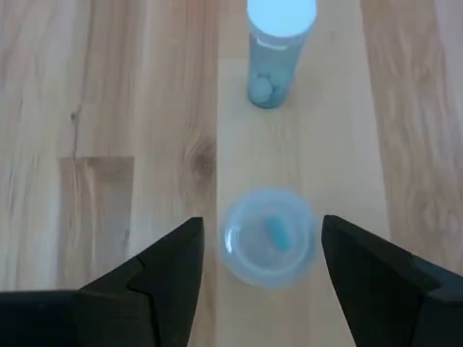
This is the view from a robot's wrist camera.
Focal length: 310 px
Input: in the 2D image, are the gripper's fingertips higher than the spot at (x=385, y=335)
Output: Yes.
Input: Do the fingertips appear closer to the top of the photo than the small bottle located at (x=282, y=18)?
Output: No.
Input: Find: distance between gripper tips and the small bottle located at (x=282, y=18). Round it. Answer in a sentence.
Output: The small bottle located at (x=282, y=18) is located 8 cm from the end effector's fingertips.
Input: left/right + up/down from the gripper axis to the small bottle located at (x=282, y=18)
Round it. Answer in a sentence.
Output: The alignment correction needed for the small bottle located at (x=282, y=18) in gripper coordinates is 1 cm right and 7 cm up.
